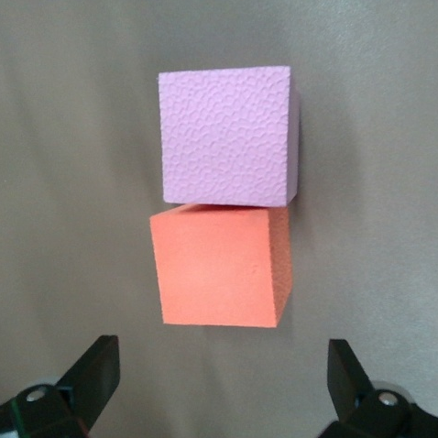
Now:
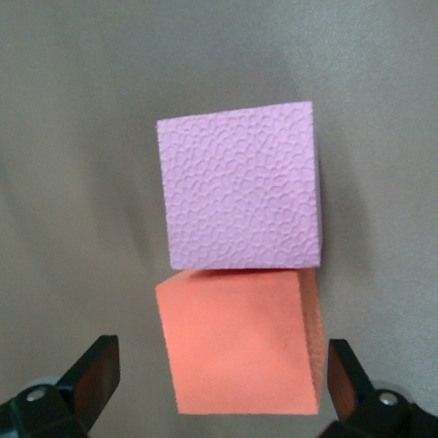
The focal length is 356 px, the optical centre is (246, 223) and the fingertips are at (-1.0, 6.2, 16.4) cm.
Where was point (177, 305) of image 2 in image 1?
[167, 233]
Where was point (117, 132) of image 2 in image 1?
[122, 81]
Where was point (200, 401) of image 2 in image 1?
[181, 314]
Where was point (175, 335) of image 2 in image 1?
[164, 258]
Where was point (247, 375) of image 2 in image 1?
[221, 293]
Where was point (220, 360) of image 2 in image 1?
[200, 281]
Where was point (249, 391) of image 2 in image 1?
[222, 307]
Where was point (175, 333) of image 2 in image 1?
[164, 256]
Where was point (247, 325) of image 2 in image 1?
[224, 252]
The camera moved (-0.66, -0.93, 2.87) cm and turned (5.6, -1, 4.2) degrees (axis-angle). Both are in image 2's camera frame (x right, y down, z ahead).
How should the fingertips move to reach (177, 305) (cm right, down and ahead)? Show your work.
In image 1: (167, 233)
Lens distortion: small
Corrected for the turn = (167, 233) rotated by (-5.6, 1, -4.2) degrees = (175, 273)
Shift in y = 273 - 305 = -32 px
Pixels from centre = 273 - 223 = 50 px
Depth = (focal length * move down - pixels from centre * move ahead) / shift = (356 * (-0.93) - 50 * 2.87) / (-32) = (-331.08 - 143.5) / (-32) = -474.58 / (-32) = 14.8 cm
Right of the camera = (x - centre x) * depth / focal length = (177 - 246) * 14.8 / 356 = -2.9 cm
Down from the camera = (y - centre y) * depth / focal length = (305 - 223) * 14.8 / 356 = 3.4 cm
From the fingertips = (right, down, depth) - fingertips = (-2.9, 3.4, 14.8) - (-1.0, 6.2, 16.4) = (-1.9, -2.8, -1.6) cm
Between the fingers? no
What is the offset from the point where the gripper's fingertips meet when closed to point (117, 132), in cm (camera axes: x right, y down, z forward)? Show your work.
In image 1: (122, 81)
Lens distortion: small
Corrected for the turn = (122, 81) rotated by (-5.6, 1, -4.2) degrees = (124, 129)
Shift in x = 124 - 117 = 7 px, too small to triangulate
Estimated depth ~ 21.4 cm
Right of the camera = (x - centre x) * depth / focal length = (117 - 246) * 21.4 / 356 = -7.8 cm
Down from the camera = (y - centre y) * depth / focal length = (132 - 223) * 21.4 / 356 = -5.5 cm
From the fingertips = (right, down, depth) - fingertips = (-7.8, -5.5, 21.4) - (-1.0, 6.2, 16.4) = (-6.8, -11.7, 5.0) cm
Between the fingers? no
